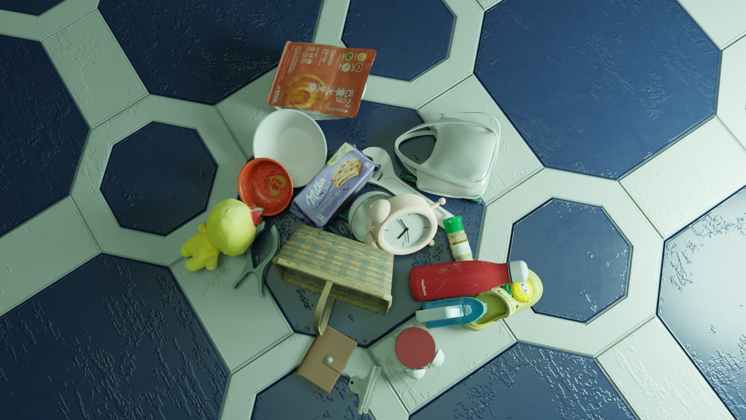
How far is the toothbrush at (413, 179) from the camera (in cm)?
118.9
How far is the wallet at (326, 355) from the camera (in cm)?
113.9
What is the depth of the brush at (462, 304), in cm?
109.2
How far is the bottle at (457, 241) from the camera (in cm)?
115.4
